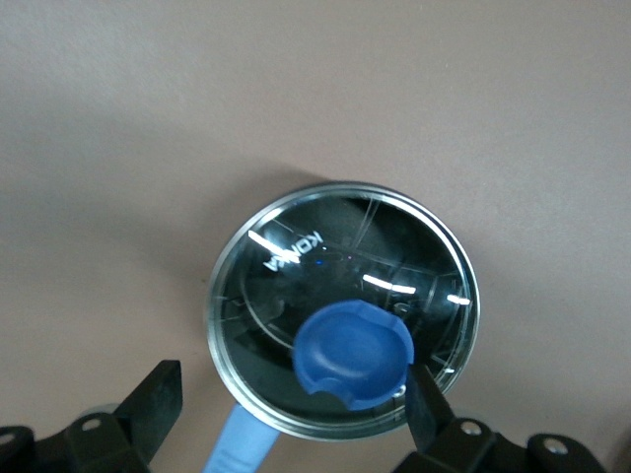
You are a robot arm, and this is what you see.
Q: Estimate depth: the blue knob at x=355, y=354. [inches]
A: 7.8
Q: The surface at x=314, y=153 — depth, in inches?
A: 11.8
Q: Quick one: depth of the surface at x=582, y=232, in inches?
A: 12.7
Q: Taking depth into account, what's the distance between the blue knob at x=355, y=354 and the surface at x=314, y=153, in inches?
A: 6.5
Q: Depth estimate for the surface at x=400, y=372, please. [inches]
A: 7.7
